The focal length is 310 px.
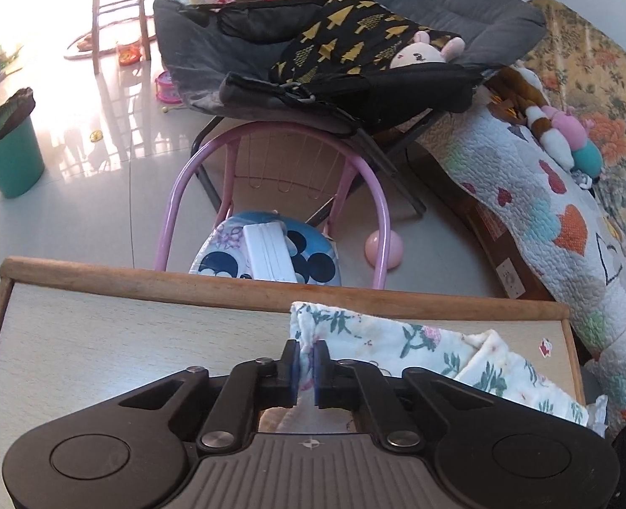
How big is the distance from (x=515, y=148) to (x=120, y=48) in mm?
1833

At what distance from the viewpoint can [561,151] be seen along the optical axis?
0.650 meters

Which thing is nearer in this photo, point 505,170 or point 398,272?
point 505,170

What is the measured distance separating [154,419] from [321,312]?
0.113 m

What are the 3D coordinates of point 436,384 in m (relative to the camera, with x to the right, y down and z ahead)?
(0.038, 0.039, 0.084)

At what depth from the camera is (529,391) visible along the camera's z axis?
16.3cm

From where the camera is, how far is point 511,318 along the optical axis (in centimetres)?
22.3

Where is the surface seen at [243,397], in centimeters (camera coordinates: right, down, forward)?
(-1.9, 3.8, 7.5)

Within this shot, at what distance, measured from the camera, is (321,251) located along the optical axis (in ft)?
2.018

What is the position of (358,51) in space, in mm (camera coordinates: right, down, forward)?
(108, -486, 628)

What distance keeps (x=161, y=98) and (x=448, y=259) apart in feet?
4.007

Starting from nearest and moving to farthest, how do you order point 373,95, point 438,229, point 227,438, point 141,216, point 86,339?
point 227,438 → point 86,339 → point 373,95 → point 141,216 → point 438,229

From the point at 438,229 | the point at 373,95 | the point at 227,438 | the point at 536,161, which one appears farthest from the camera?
the point at 438,229

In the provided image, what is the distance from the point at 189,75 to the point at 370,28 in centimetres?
44.8

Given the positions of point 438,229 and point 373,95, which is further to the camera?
point 438,229

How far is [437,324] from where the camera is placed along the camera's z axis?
20.8 centimetres

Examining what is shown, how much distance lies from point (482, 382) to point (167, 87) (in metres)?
1.331

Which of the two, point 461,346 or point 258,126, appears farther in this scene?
point 258,126

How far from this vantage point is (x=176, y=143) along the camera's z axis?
0.924m

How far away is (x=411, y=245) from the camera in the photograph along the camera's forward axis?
0.869 m

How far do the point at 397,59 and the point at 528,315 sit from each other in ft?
1.755

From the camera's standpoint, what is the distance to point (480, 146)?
0.686 m

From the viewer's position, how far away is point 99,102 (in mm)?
1000
